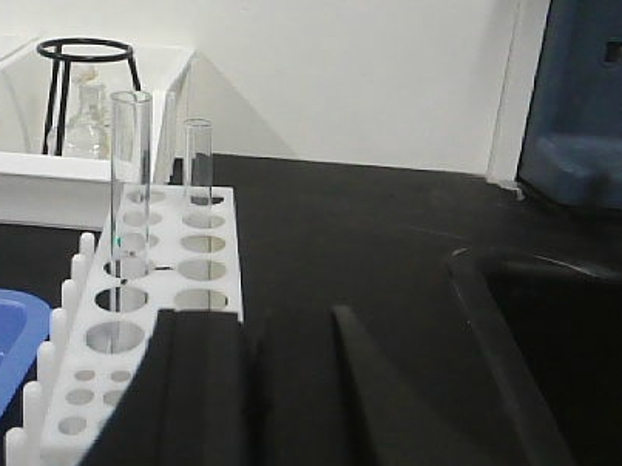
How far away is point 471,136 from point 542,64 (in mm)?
101

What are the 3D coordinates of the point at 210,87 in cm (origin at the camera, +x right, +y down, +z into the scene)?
(-10.4, -15.1, 77.3)

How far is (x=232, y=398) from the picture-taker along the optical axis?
9.1cm

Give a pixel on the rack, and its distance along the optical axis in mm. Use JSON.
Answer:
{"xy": [170, 252], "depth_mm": 369}

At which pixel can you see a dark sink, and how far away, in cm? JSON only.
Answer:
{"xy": [621, 372], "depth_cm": 65.6}

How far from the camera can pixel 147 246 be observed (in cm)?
36.9

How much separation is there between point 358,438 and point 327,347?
0.020 metres

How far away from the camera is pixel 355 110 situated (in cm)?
78.8

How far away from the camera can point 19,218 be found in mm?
594

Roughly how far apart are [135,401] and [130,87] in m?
0.620

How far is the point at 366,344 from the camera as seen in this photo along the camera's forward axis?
105mm

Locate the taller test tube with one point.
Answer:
(128, 178)

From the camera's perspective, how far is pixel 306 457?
84 mm

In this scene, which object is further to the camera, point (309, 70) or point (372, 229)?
point (309, 70)

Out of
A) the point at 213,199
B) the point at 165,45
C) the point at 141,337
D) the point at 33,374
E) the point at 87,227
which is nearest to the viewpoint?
the point at 141,337

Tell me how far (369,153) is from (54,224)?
34.9 cm

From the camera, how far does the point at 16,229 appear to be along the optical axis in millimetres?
590

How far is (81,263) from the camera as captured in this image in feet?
1.309

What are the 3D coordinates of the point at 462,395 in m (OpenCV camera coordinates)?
(0.086, 0.093, 0.459)

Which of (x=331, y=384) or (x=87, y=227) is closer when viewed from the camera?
(x=331, y=384)
